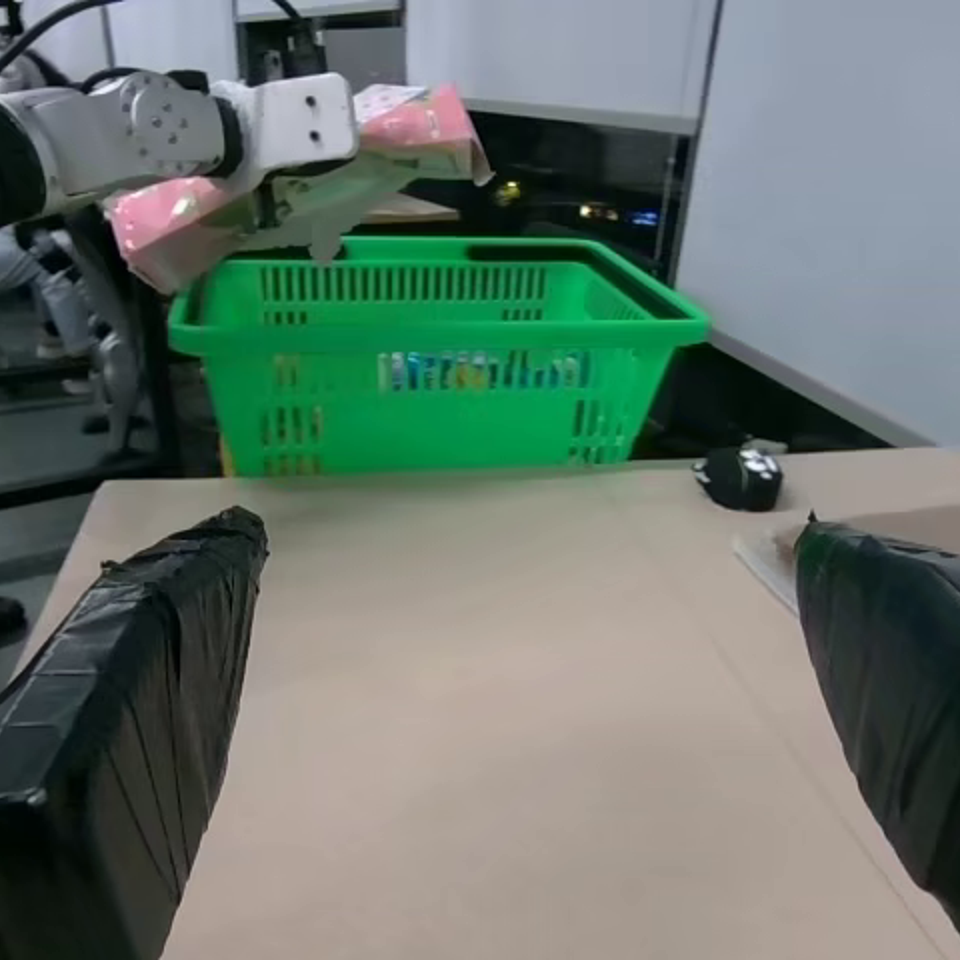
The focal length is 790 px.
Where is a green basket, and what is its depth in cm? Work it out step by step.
Location: (511, 361)
Edge pixels: (205, 360), (697, 342)
Size in pixels = sqrt((697 - 205)**2 + (360 - 342)**2) = 492 px
Actual size ~ 36.9 cm
Distance = focal length * actual size / size in pixels = 790 * 36.9 / 492 = 59.2 cm
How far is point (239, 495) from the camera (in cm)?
58.8
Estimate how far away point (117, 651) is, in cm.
6.5
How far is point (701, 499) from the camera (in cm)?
59.9
